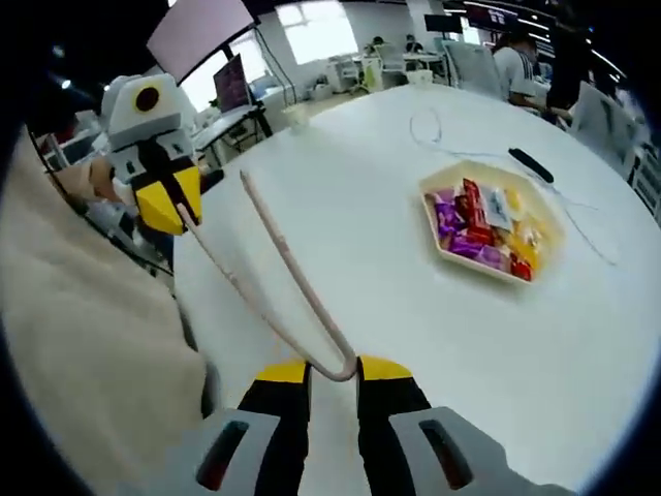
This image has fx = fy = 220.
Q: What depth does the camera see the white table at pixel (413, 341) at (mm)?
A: Close to 192 mm.
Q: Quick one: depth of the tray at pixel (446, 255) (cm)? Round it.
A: Somewhere near 21 cm.
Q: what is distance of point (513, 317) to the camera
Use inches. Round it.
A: About 7 in from the camera.
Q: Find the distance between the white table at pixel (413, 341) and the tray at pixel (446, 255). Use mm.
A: Just about 94 mm.
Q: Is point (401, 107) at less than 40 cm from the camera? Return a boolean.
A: False
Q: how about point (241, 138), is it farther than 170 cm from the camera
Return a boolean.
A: True
